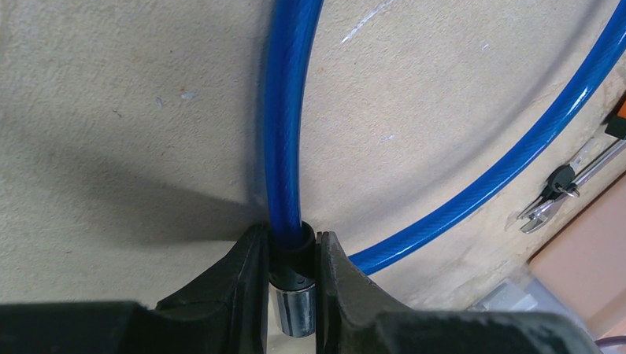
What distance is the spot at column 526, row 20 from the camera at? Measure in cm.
~15.2 cm.
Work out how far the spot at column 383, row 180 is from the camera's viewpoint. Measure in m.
~0.173 m.
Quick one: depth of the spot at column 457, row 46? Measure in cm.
~14.0 cm.
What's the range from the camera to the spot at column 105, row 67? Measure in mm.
~84 mm.
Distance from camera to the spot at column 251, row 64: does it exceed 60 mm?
Yes.
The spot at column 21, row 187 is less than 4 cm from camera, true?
No.
